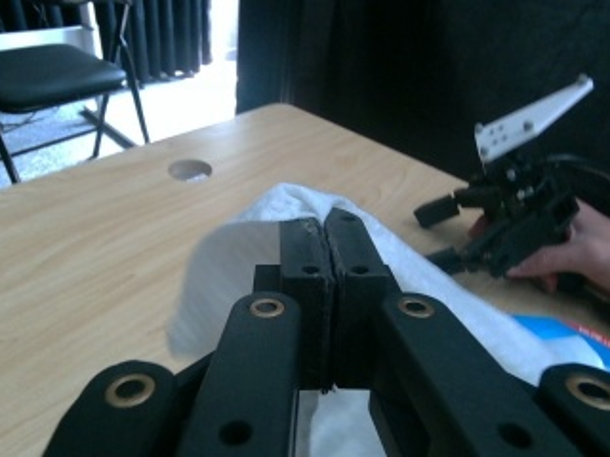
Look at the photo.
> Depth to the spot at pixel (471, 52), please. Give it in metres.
About 1.183 m.
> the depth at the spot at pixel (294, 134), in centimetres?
The depth is 57.4 cm.
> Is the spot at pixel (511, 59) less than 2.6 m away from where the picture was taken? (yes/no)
yes
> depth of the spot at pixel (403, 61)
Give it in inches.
It's about 52.7 in away.
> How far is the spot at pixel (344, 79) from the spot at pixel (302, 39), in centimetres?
It's about 23.6 cm.
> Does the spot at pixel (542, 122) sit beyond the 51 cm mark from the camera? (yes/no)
no
